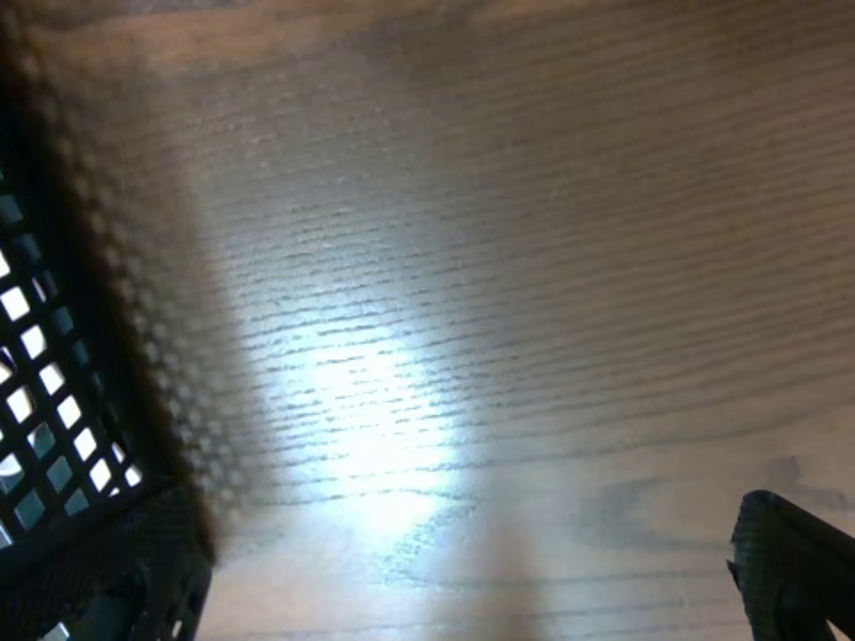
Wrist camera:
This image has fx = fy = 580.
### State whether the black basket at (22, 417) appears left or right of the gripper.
left

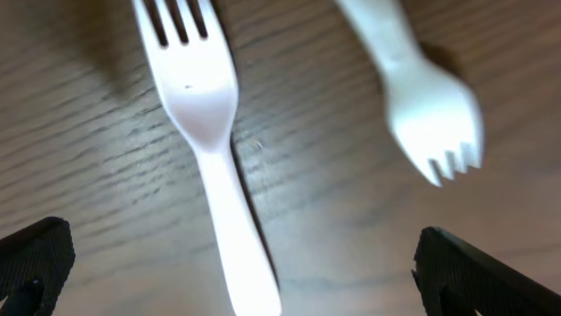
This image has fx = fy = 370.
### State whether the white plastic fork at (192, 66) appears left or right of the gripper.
left

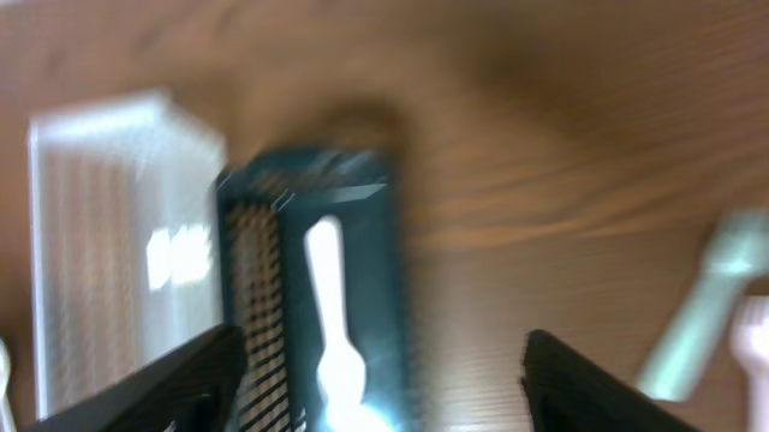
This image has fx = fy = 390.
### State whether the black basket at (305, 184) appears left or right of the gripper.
left

